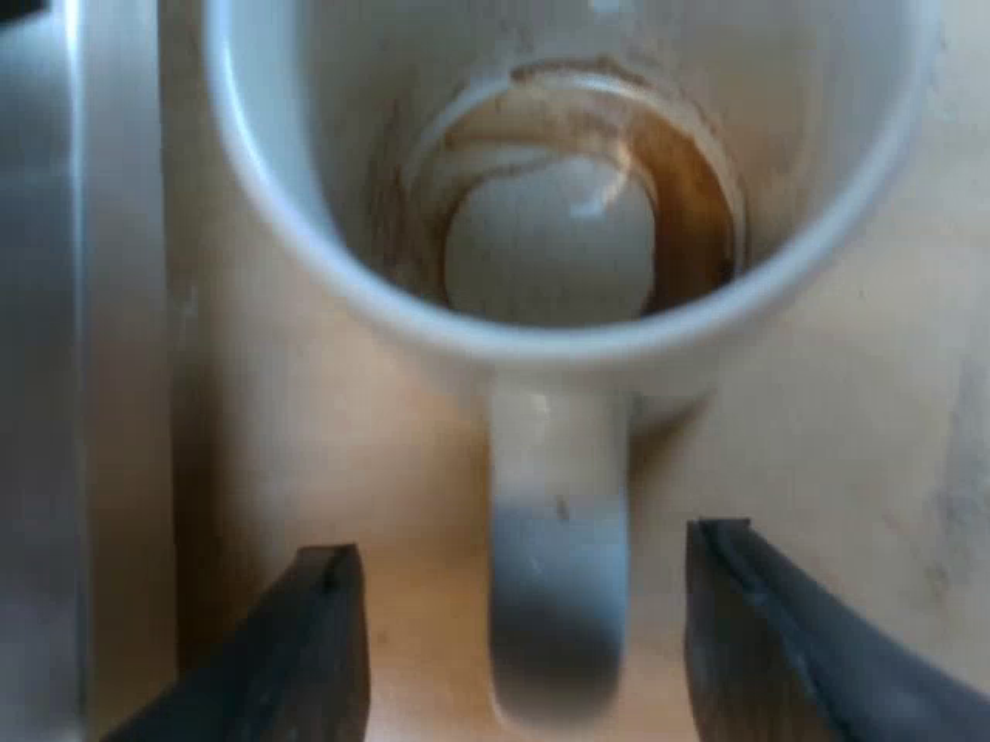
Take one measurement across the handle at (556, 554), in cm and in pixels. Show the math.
Physical size ≈ 1.6 cm
Edges: (490, 554), (627, 555)
Size in pixels = √((627 − 490)² + (555 − 554)²) = 137 px
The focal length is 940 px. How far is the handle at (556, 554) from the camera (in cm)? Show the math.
Distance from the camera = focal length × physical size ÷ size in pixels = 940 × 1.6 ÷ 137 = 11.0 cm
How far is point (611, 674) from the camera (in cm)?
11.2
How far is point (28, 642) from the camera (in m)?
0.136
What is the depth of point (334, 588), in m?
0.105
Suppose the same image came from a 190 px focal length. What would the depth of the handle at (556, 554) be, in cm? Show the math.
Distance from the camera = focal length × physical size ÷ size in pixels = 190 × 1.6 ÷ 137 = 2.2 cm
